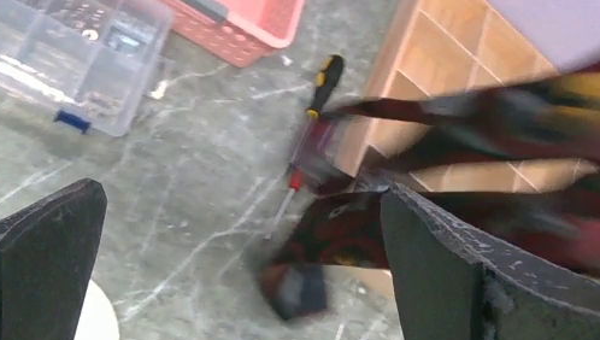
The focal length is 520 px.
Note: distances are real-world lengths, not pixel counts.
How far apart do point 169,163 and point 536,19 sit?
0.567 metres

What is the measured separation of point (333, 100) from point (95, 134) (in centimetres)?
27.2

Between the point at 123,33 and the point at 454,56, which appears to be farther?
the point at 454,56

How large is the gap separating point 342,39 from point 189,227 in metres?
0.309

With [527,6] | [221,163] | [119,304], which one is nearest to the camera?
[119,304]

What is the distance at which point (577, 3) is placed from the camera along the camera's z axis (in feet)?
2.294

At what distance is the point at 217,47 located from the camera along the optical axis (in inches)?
19.97

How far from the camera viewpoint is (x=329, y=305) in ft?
1.703

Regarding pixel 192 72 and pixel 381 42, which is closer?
pixel 192 72

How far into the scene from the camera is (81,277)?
13.0 centimetres

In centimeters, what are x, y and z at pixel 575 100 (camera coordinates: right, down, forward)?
(10.8, -2.8, 21.0)

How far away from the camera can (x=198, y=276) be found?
461 millimetres

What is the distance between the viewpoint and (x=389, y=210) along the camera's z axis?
0.142 metres

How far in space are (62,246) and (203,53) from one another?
426 mm

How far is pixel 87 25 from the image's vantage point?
16.29 inches

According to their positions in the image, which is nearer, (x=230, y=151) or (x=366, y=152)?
(x=230, y=151)

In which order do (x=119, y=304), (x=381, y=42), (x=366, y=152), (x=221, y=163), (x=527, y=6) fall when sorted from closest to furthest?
(x=119, y=304), (x=221, y=163), (x=366, y=152), (x=381, y=42), (x=527, y=6)

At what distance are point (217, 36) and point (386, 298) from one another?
324mm

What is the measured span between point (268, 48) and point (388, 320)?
0.309 m

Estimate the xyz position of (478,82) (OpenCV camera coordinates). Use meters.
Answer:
(0.238, -0.118, 0.707)

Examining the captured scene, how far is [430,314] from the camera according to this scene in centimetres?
11.0

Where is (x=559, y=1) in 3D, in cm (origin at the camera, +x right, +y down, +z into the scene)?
(34.8, -22.7, 70.6)

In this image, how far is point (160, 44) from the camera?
45.2 centimetres
